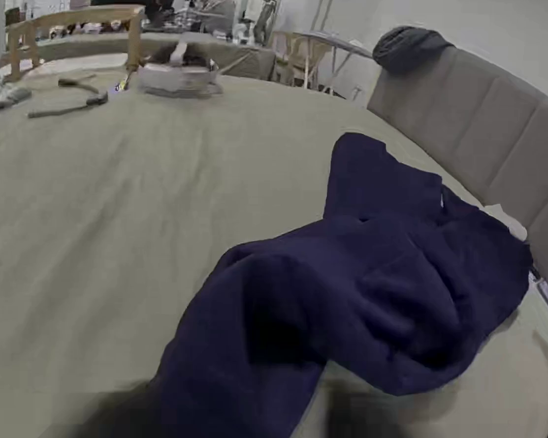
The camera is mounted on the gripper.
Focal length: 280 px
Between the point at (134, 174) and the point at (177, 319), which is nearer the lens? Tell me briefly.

Looks like the point at (177, 319).

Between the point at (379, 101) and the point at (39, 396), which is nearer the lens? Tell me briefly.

Looks like the point at (39, 396).

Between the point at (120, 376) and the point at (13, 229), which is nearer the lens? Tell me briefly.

Looks like the point at (120, 376).

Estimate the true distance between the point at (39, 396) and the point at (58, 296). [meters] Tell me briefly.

I get 0.082 m.

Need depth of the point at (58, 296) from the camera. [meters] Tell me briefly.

It's 0.168 m away.

